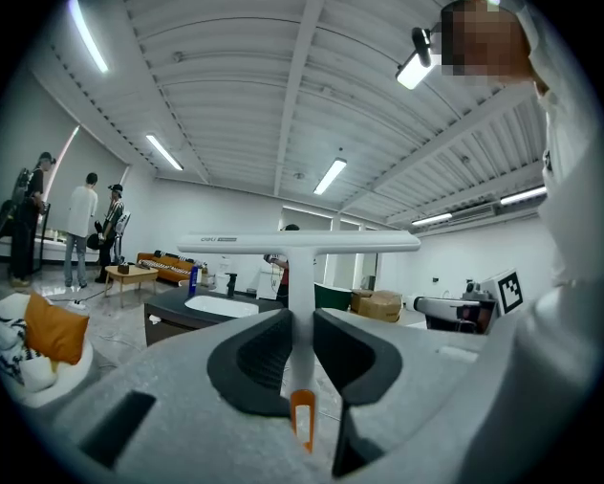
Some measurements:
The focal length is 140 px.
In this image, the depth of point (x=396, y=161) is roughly 204.6 cm.
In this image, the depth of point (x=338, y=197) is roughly 385.6 cm.
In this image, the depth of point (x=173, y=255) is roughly 320.4 cm.
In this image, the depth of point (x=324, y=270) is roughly 430.4 cm.
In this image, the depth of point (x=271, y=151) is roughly 237.0 cm.
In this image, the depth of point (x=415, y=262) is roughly 462.7 cm.
